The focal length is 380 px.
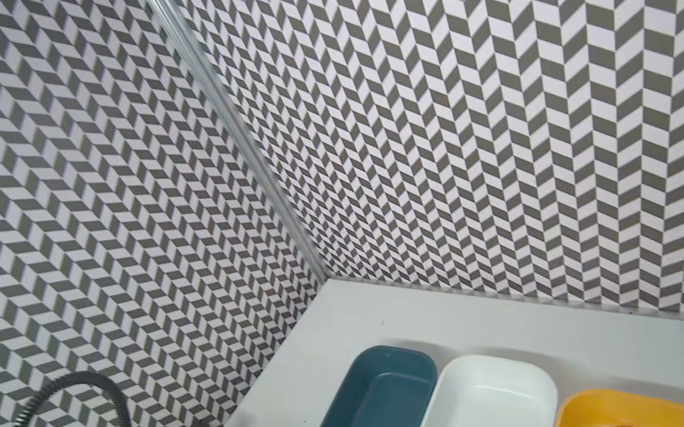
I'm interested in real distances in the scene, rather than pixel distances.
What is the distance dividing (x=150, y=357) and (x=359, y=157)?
56.0 cm

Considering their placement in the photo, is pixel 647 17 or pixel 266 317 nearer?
pixel 647 17

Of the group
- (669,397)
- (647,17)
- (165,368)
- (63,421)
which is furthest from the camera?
(165,368)

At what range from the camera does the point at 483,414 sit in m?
0.581

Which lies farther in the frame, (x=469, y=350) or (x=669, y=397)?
(x=469, y=350)

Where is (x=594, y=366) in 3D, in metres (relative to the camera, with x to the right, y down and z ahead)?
(0.384, 0.222, 0.579)

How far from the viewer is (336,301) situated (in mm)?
979

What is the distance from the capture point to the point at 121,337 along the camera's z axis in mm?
678

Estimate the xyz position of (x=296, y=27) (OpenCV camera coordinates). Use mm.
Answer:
(-76, -278, 658)

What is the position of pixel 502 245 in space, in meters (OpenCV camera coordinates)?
(0.281, 0.058, 0.688)

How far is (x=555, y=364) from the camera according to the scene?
609 mm

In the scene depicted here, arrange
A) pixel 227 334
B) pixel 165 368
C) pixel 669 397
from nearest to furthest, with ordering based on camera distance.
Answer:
pixel 669 397
pixel 165 368
pixel 227 334

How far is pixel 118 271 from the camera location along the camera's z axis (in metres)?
0.682

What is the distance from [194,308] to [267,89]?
1.488 ft

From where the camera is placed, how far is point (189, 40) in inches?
30.72

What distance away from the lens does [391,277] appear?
92.2 cm

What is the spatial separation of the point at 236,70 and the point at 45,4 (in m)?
0.312

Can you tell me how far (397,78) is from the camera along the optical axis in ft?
2.019

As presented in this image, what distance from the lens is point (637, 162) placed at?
1.659 feet

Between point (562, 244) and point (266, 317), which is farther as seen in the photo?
point (266, 317)

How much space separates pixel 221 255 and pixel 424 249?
0.446 meters

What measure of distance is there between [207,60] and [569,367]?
850 mm

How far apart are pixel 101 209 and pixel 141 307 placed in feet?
0.620
